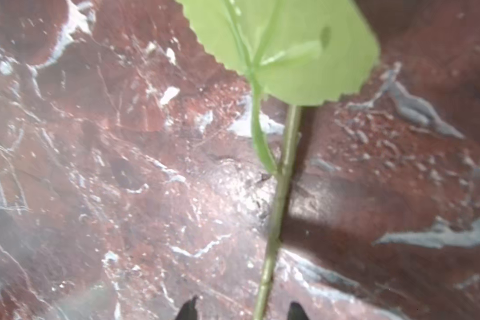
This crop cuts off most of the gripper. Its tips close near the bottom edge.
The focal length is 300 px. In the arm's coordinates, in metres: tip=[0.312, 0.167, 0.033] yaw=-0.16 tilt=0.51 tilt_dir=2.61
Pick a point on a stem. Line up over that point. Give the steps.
Stem: pixel (262, 302)
Where the gripper would land: (268, 272)
Offset right in the picture ≈ -0.003 m
Offset up in the picture ≈ -0.015 m
Picture right, in the arm's axes = (cos(yaw), sin(yaw)) = (cos(-0.16), sin(-0.16)) = (0.987, -0.159)
Picture up, in the arm's axes = (-sin(yaw), cos(yaw)) = (0.159, 0.987)
Move = offset right × picture right + offset up × picture up = -0.003 × (0.987, -0.159) + (-0.015) × (0.159, 0.987) = (-0.005, -0.014) m
Goal = tip + move = (0.312, 0.167) + (-0.005, -0.014) = (0.307, 0.153) m
Length of the move = √((-0.005)² + (-0.014)²) = 0.015 m
Already lined up (within 0.02 m)? 0.015 < 0.02, so yes
